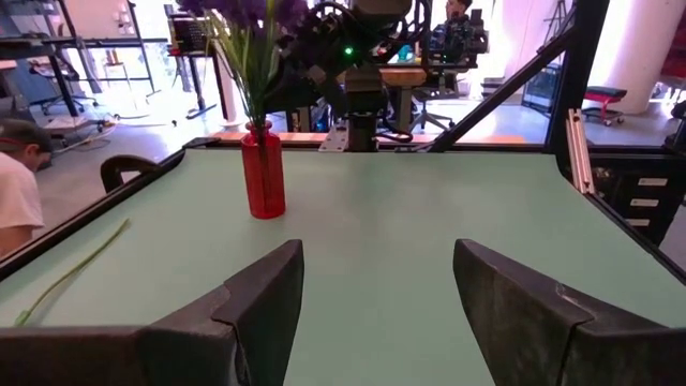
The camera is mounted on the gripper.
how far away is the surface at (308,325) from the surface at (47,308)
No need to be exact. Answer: roughly 265 mm
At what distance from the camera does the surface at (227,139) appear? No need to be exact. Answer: roughly 750 mm
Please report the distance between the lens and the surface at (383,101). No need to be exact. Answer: roughly 626 mm
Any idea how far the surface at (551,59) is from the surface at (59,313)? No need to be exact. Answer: roughly 743 mm
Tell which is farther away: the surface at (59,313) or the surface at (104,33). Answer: the surface at (104,33)
